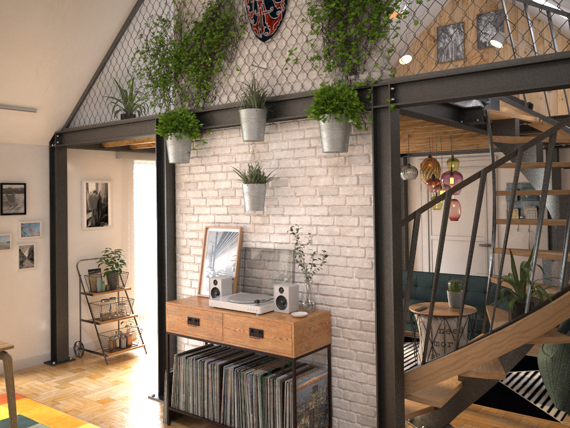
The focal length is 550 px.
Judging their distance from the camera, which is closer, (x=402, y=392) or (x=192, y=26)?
(x=402, y=392)

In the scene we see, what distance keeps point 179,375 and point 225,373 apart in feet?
1.68

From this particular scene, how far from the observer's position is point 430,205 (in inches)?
145

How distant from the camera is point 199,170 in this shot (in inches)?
188

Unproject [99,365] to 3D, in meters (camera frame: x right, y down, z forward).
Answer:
(-1.98, 1.61, 6.05)

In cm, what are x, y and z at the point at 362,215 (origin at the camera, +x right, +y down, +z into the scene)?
(53, 1, 380)

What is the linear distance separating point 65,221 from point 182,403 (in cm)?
278

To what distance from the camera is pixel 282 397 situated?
3.73m

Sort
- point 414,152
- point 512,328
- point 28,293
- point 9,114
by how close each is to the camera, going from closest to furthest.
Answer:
point 512,328 < point 9,114 < point 28,293 < point 414,152

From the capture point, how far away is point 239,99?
175 inches

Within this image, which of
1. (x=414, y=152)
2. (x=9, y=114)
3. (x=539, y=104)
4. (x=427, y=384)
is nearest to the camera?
(x=427, y=384)

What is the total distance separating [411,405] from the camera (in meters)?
4.20

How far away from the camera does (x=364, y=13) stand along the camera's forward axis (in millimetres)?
3531

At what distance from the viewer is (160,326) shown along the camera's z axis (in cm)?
506

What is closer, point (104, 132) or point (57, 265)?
point (104, 132)

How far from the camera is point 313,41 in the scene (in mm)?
3996

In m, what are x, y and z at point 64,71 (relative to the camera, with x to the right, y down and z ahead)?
(-2.17, -1.40, 5.41)

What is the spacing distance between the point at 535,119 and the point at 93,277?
4987mm

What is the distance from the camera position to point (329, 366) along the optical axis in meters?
3.96

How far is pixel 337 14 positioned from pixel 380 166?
3.70ft

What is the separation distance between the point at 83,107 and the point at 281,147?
2833mm

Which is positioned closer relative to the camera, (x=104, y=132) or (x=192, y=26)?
(x=192, y=26)

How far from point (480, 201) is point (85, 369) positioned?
4433mm
